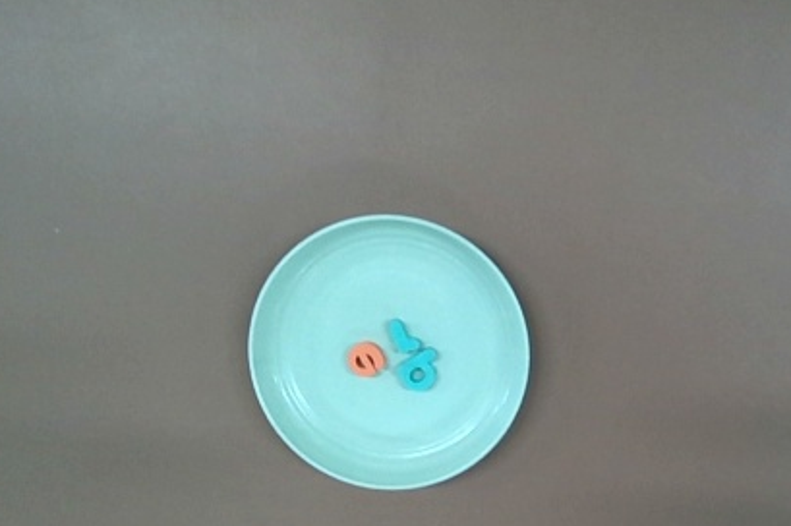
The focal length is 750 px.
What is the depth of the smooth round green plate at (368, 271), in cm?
53.4
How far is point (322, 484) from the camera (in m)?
0.576
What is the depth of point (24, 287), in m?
0.548
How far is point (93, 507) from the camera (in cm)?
58.3
